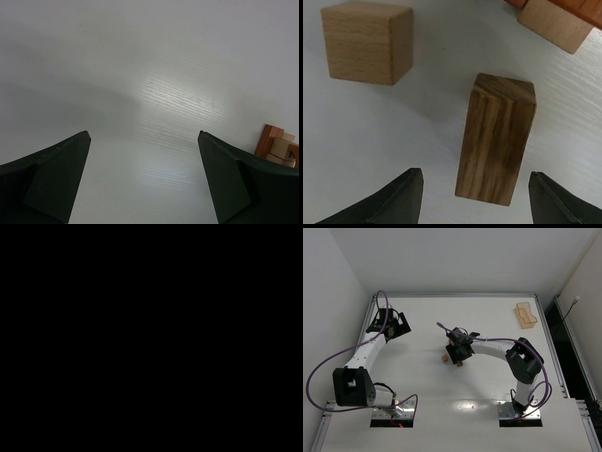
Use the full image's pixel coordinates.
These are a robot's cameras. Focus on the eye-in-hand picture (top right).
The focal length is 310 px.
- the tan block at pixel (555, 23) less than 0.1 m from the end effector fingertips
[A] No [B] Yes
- B
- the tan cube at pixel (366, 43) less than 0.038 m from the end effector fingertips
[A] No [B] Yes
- A
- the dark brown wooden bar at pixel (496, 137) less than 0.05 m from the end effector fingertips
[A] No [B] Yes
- B
